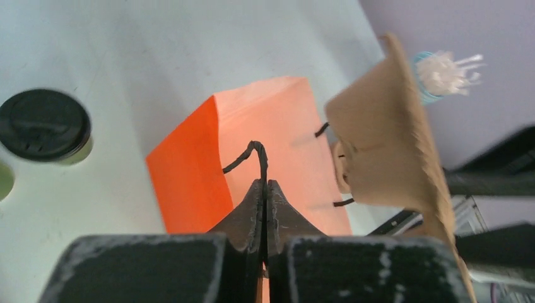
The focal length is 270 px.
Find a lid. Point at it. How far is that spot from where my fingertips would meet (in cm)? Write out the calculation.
Where the fingertips would meet: at (266, 184), depth ≈ 14.9 cm
Lid: at (45, 124), depth ≈ 30.8 cm
Ahead = object depth − fingertip depth = 30.8 − 14.9 = 15.9 cm
Right of the fingertips ≈ -25.5 cm
Down from the fingertips ≈ -5.0 cm
Total distance = √(ahead² + right² + down²) = √(15.9² + (-25.5)² + (-5.0)²) = 30.5 cm
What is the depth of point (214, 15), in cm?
56.6
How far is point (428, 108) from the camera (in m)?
0.771
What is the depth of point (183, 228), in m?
0.356
